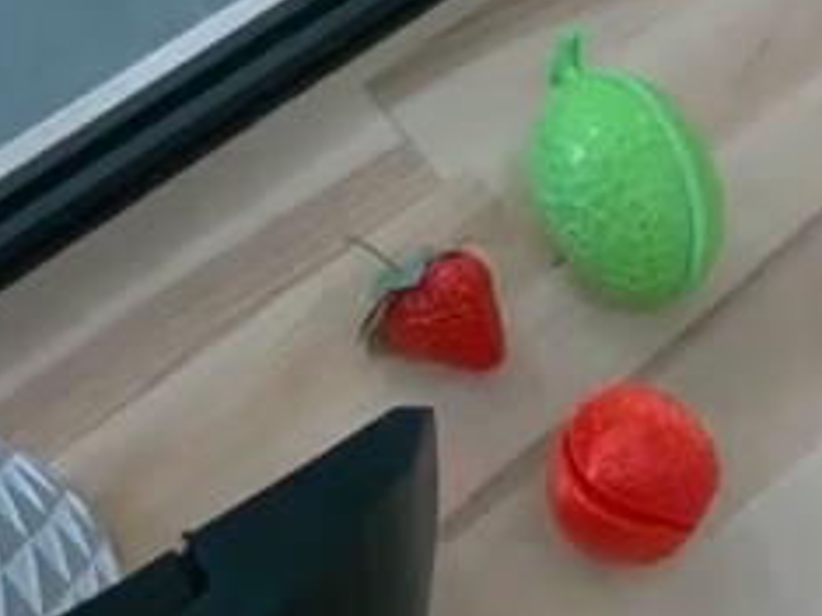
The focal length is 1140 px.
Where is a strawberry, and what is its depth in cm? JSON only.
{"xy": [442, 306], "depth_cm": 30.4}
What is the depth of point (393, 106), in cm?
35.6
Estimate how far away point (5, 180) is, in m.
0.324
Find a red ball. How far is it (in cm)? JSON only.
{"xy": [634, 470], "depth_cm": 27.8}
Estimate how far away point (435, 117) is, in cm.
35.5
